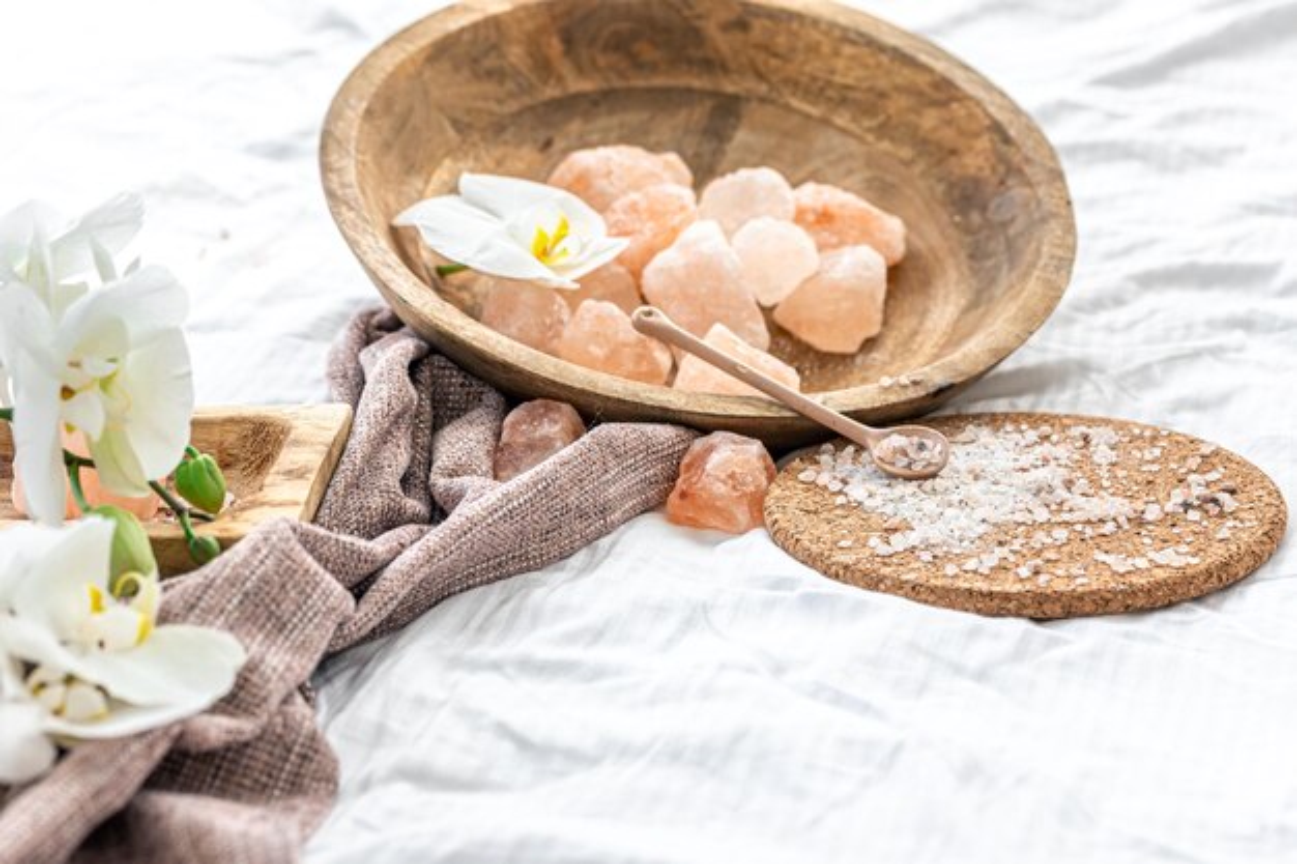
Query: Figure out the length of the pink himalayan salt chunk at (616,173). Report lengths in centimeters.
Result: 5.9
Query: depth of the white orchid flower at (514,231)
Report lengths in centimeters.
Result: 109.1
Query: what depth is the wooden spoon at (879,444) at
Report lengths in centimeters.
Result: 102.1
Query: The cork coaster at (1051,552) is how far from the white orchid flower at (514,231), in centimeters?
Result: 26.1
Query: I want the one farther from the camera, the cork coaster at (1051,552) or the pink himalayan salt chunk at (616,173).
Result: pink himalayan salt chunk
